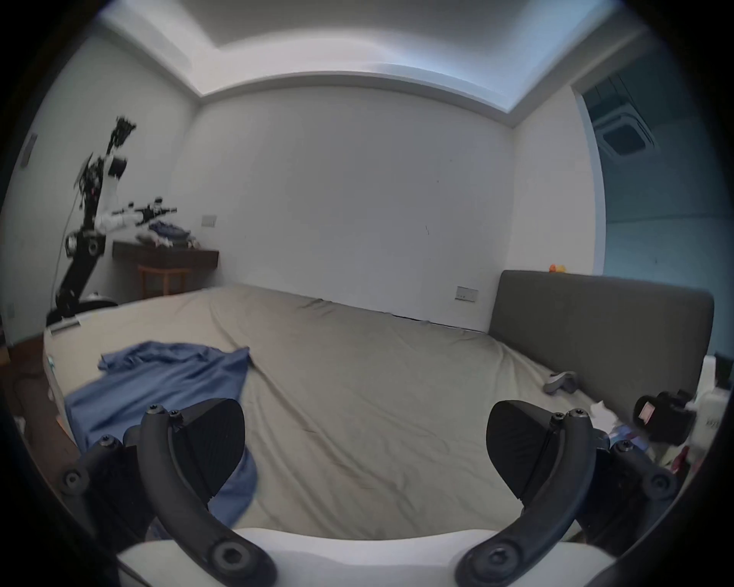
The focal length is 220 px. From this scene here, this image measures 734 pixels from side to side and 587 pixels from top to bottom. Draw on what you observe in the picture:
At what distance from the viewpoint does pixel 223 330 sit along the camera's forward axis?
0.682m

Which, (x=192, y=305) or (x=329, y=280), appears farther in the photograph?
(x=329, y=280)

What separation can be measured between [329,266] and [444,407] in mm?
1230

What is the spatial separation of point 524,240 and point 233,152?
2.428 meters

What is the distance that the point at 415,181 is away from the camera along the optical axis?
4.671ft

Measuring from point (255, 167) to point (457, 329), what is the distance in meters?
2.008

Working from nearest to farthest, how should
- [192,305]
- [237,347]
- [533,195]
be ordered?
1. [237,347]
2. [192,305]
3. [533,195]

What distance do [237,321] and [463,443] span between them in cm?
89.6

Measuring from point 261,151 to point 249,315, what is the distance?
1.394 m

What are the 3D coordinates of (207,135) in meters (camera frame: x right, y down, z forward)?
(-1.569, -1.565, 1.355)

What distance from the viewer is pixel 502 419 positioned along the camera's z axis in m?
0.071

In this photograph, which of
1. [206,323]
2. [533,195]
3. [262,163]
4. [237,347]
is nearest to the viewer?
[237,347]

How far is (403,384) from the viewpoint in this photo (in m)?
0.603

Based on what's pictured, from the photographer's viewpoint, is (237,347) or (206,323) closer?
(237,347)

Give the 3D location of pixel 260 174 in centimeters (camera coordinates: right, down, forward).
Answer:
(-85.0, -95.8, 143.0)

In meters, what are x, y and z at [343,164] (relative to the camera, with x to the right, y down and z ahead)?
(-0.173, -0.957, 1.418)

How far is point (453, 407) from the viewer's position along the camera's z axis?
505 mm

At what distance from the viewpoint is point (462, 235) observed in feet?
4.798

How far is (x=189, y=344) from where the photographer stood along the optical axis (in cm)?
49.2

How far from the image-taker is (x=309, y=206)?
146.7cm

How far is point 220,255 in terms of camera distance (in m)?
1.535

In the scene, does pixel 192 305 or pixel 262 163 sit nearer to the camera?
pixel 192 305

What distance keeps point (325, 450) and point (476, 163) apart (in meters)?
1.927
